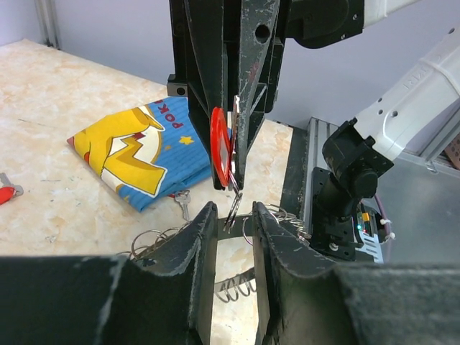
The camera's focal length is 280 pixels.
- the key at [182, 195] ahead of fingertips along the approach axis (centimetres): 16.6
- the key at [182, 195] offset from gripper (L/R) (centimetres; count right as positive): -8.0
